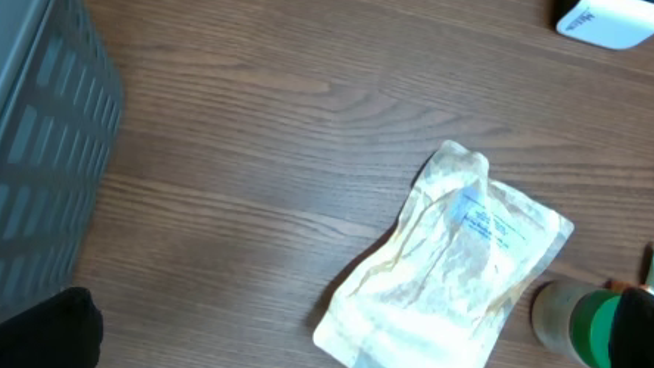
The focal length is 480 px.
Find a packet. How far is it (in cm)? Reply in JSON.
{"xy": [424, 301], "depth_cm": 41.4}
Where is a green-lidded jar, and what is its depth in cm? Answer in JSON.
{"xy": [556, 306], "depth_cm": 41.5}
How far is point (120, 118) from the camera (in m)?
0.400
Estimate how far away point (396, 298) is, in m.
0.413
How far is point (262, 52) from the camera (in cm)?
45.1
